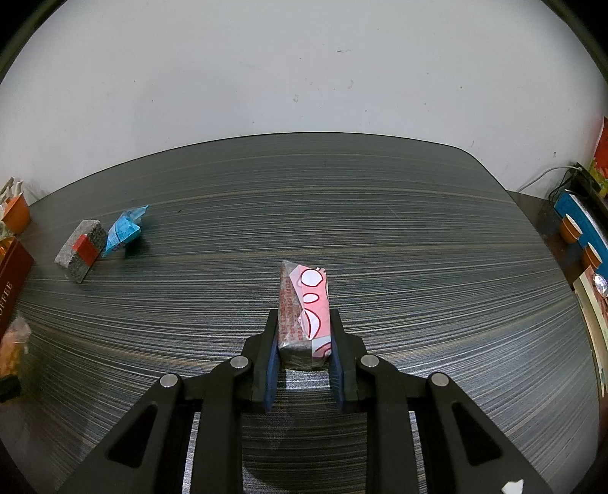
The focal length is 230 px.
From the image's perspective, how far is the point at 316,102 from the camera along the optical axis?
27.7 cm

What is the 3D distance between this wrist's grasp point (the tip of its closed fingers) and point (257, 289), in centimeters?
3.7

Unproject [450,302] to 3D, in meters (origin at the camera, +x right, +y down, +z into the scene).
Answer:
(0.100, 0.031, 0.134)

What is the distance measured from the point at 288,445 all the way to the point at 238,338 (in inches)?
2.56

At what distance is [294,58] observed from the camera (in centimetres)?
22.4

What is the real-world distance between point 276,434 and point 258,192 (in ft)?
0.63

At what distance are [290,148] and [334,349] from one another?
0.847ft

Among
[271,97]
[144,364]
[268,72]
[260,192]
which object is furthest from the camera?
[271,97]

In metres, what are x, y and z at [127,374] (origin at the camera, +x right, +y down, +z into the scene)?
(-0.108, 0.073, 0.101)

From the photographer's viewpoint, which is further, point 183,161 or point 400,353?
point 183,161

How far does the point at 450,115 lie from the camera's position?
0.905 ft

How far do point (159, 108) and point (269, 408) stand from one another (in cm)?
38.5

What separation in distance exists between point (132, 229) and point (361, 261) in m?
0.18

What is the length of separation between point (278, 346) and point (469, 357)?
0.12 metres

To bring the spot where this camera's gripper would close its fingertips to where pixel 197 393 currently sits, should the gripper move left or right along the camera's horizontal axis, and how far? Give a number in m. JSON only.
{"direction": "left", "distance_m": 0.037}

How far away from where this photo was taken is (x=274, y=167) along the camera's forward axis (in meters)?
0.24

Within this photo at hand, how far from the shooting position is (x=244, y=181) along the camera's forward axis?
8.88 inches

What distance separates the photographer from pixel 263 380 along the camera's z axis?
7.2 cm

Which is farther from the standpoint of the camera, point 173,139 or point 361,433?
point 173,139

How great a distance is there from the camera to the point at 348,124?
0.30 m

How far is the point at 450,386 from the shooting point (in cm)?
5.8

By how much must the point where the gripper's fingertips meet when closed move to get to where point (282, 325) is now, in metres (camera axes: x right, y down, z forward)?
(-0.010, -0.006, -0.030)

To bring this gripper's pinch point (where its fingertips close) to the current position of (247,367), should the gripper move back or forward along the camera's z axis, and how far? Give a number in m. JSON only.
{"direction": "back", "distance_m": 0.055}

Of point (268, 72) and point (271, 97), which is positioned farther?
point (271, 97)

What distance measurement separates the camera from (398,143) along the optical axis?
0.30 meters

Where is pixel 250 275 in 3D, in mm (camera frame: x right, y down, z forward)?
(-33, 13, 151)

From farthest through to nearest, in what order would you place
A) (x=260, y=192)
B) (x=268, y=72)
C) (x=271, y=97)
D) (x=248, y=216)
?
(x=271, y=97), (x=268, y=72), (x=260, y=192), (x=248, y=216)
